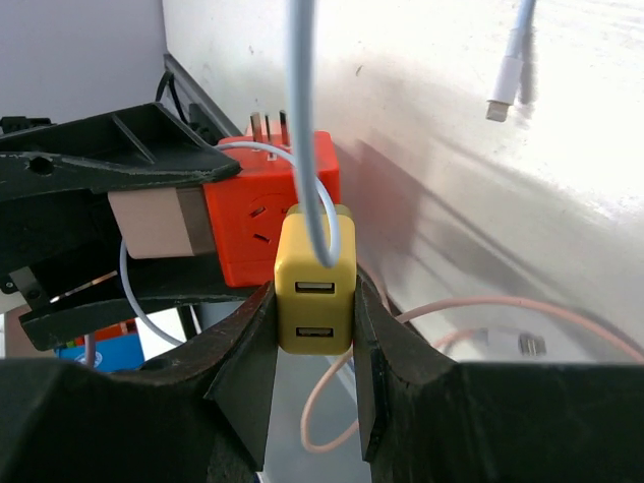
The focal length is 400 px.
Looking at the spot at (595, 188) and the spot at (286, 110), the camera sits closer to the spot at (595, 188).
The range from the camera to the spot at (109, 18) is 23.8 in.
Relative to the camera, the spot at (199, 71) is deeper than the spot at (555, 437) by 18.7 in.
From where the picture was taken, the spot at (173, 261) is about 8.9 in away.
The spot at (485, 218) appears at a camera distance of 6.2 in.
From the spot at (173, 261) to the spot at (485, 218) it is 6.5 in.
